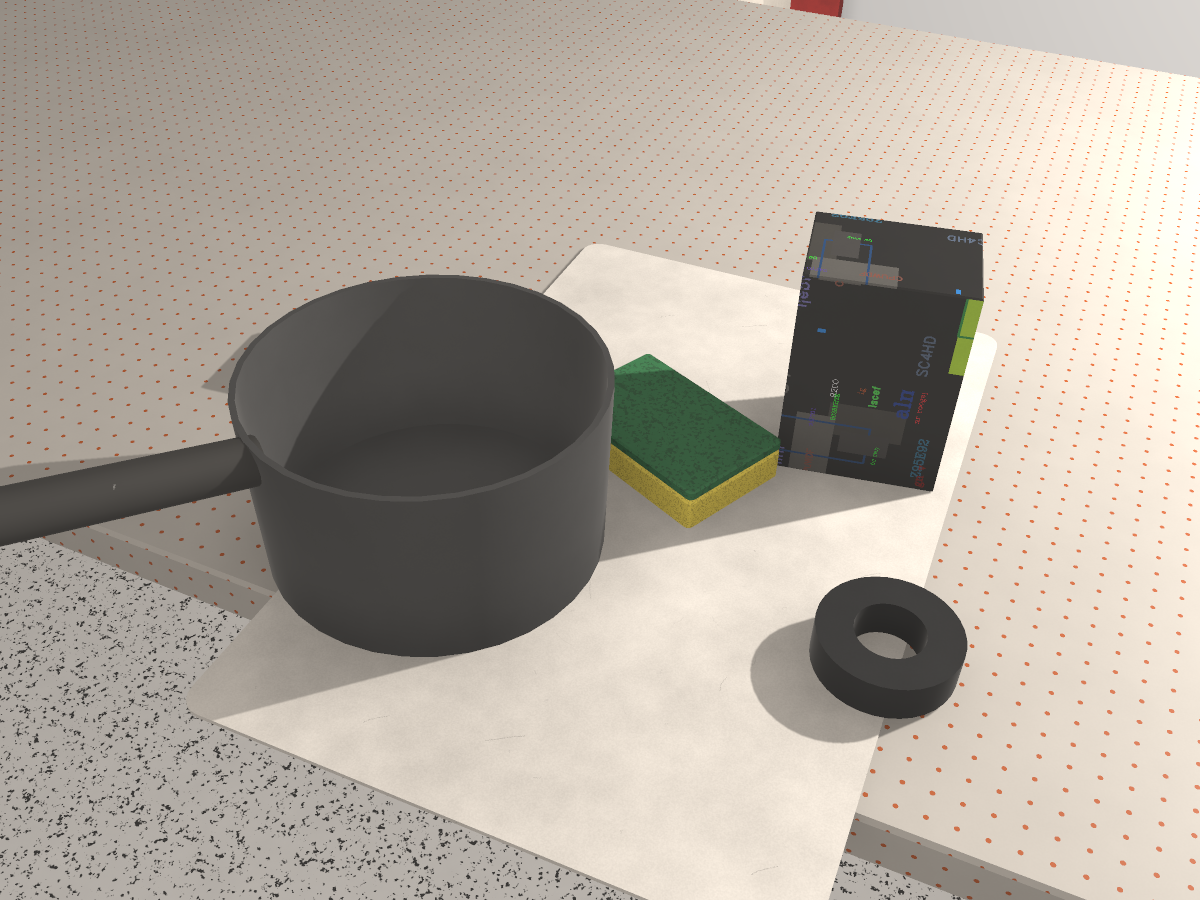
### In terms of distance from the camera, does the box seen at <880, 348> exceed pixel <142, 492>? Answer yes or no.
yes

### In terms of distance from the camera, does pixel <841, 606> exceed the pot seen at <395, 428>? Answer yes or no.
no

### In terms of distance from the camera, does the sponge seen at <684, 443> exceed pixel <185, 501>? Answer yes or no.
yes

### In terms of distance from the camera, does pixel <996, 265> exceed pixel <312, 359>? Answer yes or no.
yes

